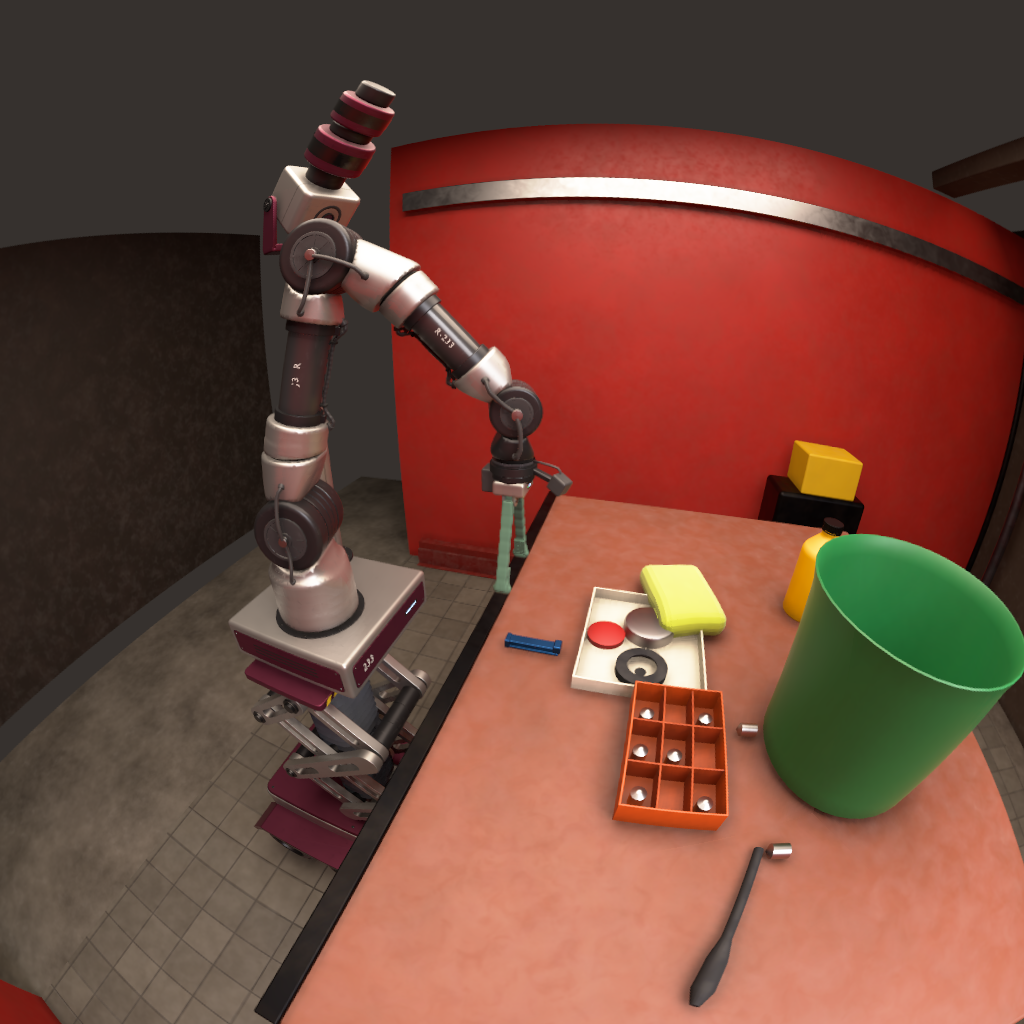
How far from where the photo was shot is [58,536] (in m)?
1.435

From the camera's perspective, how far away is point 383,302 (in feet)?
1.651

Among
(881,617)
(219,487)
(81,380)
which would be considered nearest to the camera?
(881,617)

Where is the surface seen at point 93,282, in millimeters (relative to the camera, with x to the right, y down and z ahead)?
(-2183, -1197, 1358)

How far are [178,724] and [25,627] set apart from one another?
3.602ft

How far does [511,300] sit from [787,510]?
154.7 cm

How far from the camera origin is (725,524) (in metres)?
1.205

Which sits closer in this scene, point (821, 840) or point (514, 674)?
point (821, 840)

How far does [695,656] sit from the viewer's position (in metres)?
0.724

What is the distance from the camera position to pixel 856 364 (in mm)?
1546

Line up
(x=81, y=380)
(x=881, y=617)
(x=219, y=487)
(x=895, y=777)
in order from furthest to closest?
(x=219, y=487) > (x=81, y=380) > (x=881, y=617) > (x=895, y=777)

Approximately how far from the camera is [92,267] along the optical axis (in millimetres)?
1318

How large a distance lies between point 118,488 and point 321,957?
259.5 centimetres

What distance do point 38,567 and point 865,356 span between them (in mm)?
4142

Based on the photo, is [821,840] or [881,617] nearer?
[821,840]

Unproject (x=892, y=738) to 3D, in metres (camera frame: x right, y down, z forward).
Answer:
(0.414, 0.246, 0.313)

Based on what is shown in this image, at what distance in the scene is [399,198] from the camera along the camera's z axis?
179.9 centimetres

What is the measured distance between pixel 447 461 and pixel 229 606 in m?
1.496

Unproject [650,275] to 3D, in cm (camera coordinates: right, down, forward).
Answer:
(60.3, -103.0, 168.9)

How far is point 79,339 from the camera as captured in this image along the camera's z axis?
1.384 m

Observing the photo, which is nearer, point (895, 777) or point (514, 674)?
point (895, 777)

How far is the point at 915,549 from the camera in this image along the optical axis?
49.4 cm

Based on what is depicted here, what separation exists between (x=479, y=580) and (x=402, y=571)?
63.25 inches
